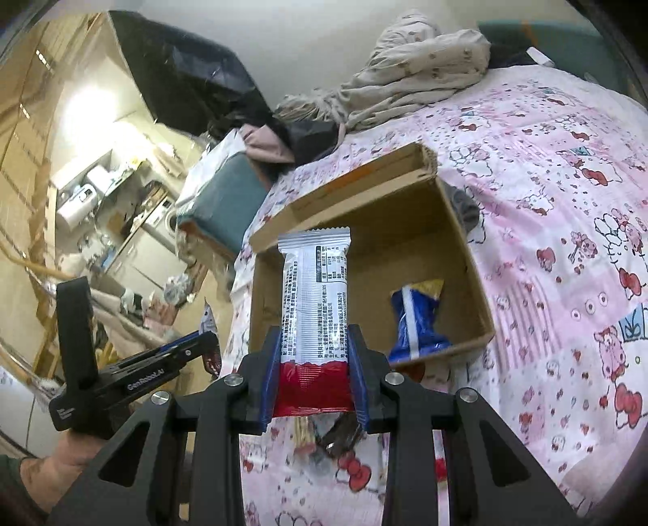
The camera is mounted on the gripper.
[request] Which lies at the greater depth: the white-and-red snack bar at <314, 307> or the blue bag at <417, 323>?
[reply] the blue bag
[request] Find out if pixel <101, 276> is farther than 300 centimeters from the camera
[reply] no
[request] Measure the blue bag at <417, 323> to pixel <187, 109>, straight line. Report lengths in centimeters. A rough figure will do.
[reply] 145 centimeters
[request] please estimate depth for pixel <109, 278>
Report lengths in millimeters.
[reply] 1848 millimeters
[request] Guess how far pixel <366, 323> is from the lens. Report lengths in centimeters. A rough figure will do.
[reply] 34 centimeters
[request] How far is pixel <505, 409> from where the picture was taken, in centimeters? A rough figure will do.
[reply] 17 centimeters
